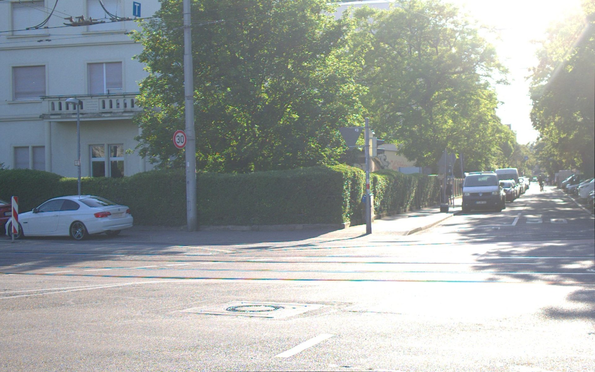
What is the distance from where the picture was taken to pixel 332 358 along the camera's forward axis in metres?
8.69

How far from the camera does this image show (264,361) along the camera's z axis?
851 cm

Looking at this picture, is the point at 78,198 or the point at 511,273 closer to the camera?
the point at 511,273

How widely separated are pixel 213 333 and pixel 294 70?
30794mm

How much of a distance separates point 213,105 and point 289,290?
25.5m

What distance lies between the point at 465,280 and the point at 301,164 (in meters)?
23.3

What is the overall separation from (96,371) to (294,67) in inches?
1325

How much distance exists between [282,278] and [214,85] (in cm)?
2308

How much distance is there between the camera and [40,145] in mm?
57871

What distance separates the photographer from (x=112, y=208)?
109ft

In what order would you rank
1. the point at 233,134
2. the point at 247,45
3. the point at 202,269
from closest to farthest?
the point at 202,269
the point at 247,45
the point at 233,134

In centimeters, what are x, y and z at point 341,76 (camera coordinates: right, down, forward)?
(173, -393, 3977)

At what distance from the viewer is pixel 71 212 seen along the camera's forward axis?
33725 millimetres

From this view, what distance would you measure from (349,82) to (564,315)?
28253 millimetres

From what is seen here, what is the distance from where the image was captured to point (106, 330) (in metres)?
10.5

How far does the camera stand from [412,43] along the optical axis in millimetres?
71778

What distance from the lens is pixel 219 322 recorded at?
36.5ft

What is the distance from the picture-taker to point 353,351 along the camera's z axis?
9086 millimetres

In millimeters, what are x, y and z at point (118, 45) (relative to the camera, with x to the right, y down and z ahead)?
(-9483, -7272, 56793)

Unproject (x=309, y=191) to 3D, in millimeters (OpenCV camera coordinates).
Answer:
(441, 284, 33949)

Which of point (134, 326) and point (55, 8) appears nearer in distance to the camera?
point (134, 326)

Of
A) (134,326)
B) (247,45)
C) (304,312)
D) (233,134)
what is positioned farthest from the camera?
(233,134)
